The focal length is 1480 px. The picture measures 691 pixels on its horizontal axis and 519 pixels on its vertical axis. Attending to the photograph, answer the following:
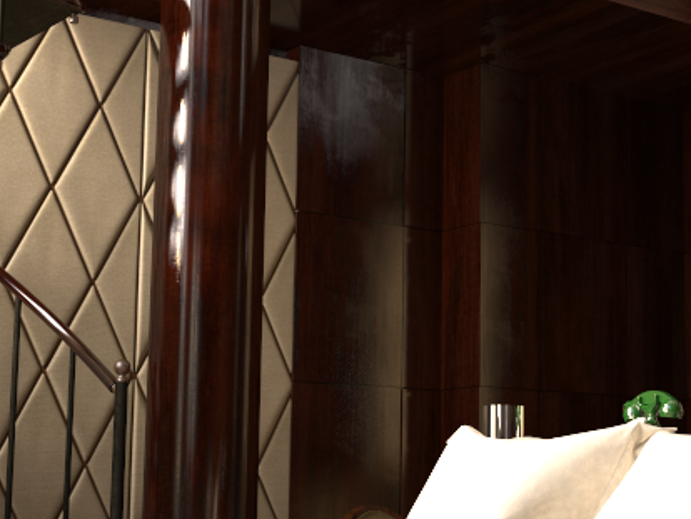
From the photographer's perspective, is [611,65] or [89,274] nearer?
[89,274]

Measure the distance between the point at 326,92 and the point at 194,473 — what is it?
1.92 meters

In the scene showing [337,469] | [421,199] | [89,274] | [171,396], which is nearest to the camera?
[171,396]

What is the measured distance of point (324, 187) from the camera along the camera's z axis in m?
5.41

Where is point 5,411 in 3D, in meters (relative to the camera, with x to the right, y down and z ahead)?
(-1.04, 0.47, 4.69)

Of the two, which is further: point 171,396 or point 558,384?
point 558,384

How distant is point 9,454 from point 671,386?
8.87ft

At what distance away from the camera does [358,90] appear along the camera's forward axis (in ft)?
18.2

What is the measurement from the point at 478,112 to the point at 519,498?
3.40m

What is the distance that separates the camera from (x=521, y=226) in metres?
5.56

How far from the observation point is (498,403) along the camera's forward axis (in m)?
5.39

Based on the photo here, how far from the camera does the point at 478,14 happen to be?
5.04m

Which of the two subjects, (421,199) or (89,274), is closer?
(89,274)

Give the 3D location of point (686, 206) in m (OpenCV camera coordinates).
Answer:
(1.41, -0.22, 6.02)

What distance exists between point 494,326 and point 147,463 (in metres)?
1.76

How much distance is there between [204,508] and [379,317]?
1.63 m

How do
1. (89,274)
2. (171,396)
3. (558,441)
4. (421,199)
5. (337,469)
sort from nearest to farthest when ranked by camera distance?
(558,441), (171,396), (89,274), (337,469), (421,199)

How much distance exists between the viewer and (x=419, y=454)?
5.46 m

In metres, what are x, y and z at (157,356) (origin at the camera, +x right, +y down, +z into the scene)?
(-0.50, 0.26, 4.09)

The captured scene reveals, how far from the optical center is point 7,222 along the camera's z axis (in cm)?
477

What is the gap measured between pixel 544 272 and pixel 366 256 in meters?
0.70

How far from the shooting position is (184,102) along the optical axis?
13.7ft

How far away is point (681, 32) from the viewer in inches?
202
